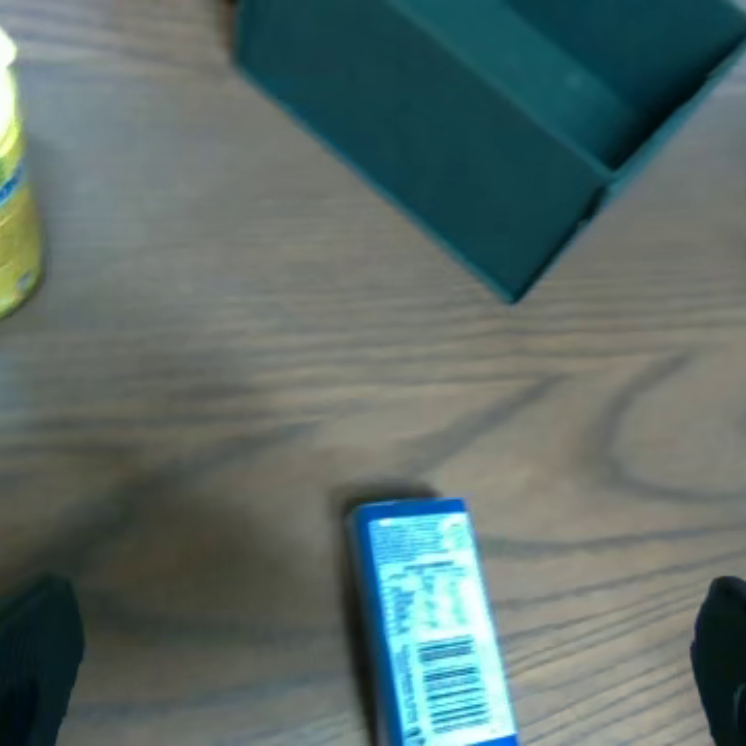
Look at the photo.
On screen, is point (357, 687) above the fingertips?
No.
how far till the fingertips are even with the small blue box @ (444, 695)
Around 63mm forward.
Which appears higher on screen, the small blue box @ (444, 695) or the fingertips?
The fingertips are higher in the frame.
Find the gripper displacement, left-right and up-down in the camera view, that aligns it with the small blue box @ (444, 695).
Roughly 19mm right and 98mm down.
